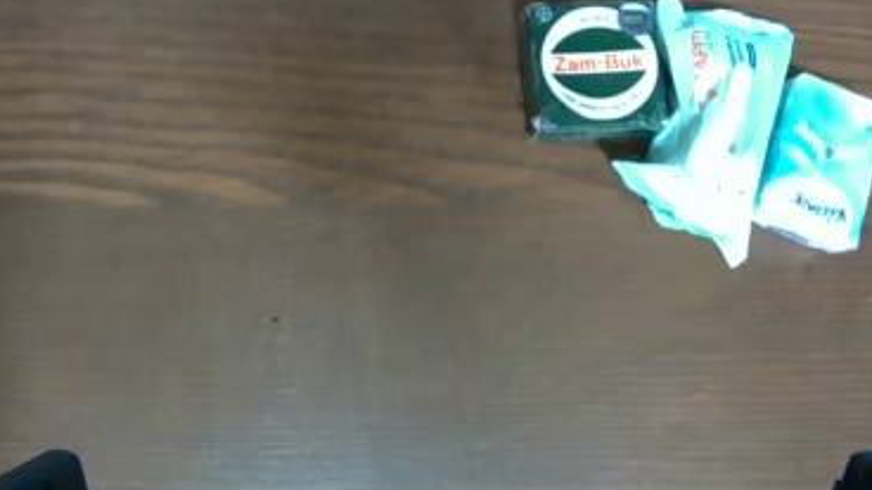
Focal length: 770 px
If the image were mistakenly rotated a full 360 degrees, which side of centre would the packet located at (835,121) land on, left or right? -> right
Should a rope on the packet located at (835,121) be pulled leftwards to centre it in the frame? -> yes
